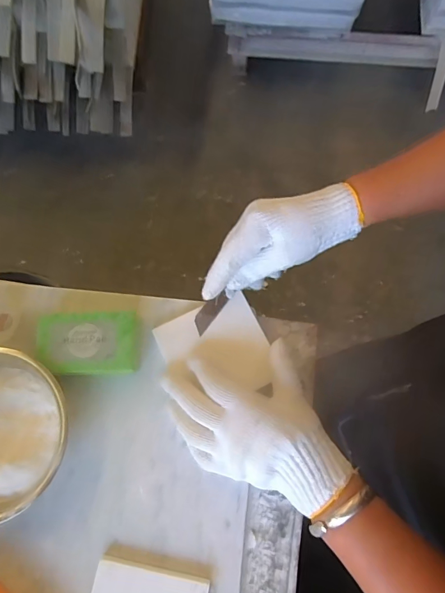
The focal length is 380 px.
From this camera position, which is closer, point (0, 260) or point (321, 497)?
point (321, 497)

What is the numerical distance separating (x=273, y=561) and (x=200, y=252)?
1.061 meters

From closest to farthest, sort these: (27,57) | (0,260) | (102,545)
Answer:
(102,545) → (27,57) → (0,260)

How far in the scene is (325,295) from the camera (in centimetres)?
125.2

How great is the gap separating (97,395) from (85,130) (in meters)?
1.163

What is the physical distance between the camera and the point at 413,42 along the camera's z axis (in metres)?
1.366

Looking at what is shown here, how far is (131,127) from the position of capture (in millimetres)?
1303

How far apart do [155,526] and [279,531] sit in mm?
117

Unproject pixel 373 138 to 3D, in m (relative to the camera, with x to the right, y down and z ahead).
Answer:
(0.553, -0.566, 1.456)

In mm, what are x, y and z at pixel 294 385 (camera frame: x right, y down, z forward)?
(66, 86, 348)

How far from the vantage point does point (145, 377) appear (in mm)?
389

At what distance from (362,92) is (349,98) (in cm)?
5.3

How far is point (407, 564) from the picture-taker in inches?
10.12

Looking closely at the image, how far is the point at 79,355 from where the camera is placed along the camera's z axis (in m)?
0.359

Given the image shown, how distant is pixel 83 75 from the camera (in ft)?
3.803

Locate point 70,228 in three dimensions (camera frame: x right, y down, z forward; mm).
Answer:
(-509, -215, 1311)

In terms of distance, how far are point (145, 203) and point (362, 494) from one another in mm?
1212

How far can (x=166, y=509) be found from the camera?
0.339 metres

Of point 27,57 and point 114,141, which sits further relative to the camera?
point 114,141

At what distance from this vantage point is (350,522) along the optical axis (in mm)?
283

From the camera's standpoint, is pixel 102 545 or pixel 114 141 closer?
pixel 102 545

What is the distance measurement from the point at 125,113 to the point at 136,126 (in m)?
0.093

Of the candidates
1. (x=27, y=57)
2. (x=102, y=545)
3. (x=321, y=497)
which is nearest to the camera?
(x=321, y=497)
